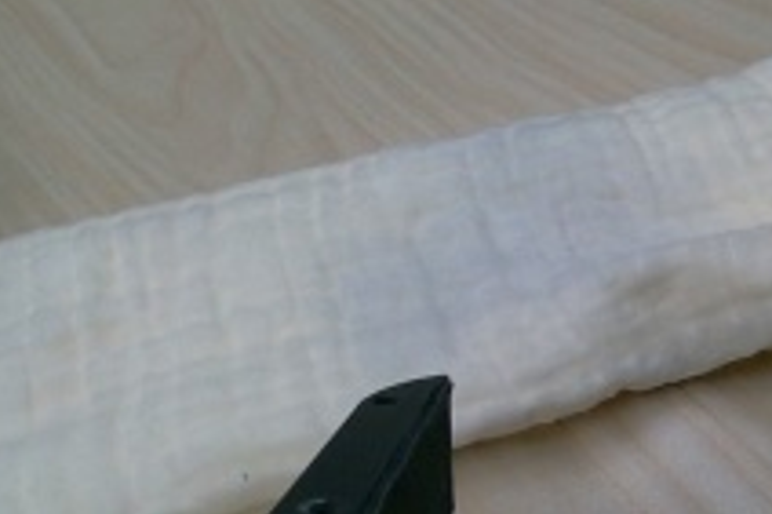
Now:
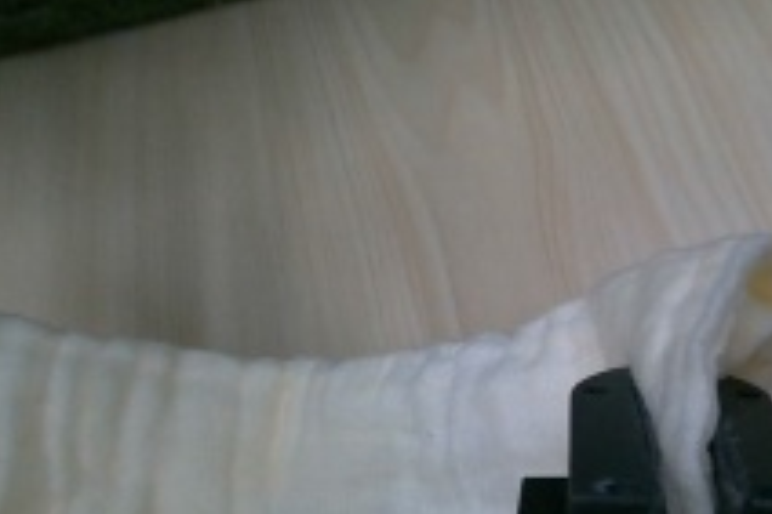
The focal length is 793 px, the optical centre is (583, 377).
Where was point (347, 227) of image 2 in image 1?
out of view
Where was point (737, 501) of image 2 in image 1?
on the gripper
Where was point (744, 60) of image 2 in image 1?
out of view
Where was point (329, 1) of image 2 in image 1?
out of view
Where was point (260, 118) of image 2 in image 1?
out of view
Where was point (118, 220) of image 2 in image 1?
out of view
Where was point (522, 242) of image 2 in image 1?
out of view
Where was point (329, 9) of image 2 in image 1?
out of view
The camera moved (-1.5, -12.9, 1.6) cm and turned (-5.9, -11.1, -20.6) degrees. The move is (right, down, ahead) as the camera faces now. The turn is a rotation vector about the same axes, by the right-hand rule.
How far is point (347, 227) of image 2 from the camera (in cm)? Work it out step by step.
Same point in image 1: out of view, so can't triangulate
Depth: about 22.0 cm
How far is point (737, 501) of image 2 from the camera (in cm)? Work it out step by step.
Same point in image 1: it moves with the camera, so can't triangulate
Depth: about 7.8 cm
